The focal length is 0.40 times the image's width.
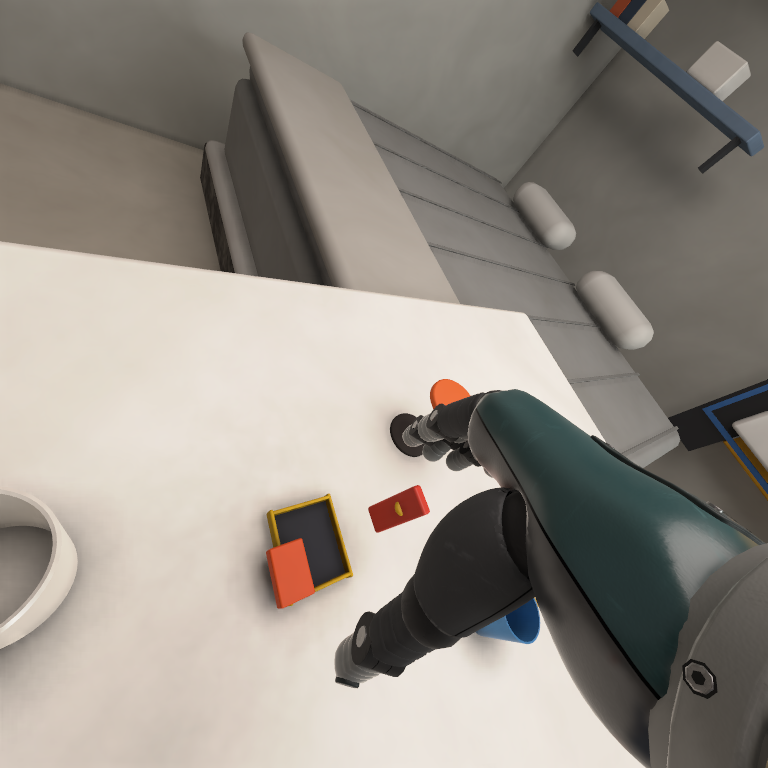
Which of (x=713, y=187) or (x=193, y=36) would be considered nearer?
(x=193, y=36)

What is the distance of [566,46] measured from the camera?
2.058 meters

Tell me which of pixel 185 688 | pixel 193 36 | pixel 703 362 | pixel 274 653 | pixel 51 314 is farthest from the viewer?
pixel 703 362

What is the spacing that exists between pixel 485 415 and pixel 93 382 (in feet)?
1.310

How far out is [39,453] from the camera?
0.295m

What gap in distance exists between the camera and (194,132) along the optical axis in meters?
1.794

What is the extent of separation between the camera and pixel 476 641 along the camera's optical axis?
0.415 metres

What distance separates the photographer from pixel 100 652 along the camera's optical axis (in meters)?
0.257

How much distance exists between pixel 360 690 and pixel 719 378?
2.512 metres

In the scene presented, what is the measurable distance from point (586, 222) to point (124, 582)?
2998 mm

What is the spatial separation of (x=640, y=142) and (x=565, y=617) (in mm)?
3046

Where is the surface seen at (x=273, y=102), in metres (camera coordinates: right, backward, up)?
(-0.331, -1.007, 0.842)

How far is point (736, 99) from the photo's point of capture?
5.896 ft

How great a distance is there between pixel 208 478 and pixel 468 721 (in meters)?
0.384

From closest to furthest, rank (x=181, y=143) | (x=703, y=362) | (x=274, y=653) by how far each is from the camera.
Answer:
(x=274, y=653)
(x=181, y=143)
(x=703, y=362)

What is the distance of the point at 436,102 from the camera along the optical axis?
2084 millimetres

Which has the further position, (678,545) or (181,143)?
(181,143)

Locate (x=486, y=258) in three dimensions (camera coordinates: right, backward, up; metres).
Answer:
(0.420, -1.380, 0.515)

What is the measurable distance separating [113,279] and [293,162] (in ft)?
2.266

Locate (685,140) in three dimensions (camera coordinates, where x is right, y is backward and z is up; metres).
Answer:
(1.761, -1.965, 1.422)

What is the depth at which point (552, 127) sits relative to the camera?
2.528m

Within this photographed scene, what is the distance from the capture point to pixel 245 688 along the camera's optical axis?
11.33 inches
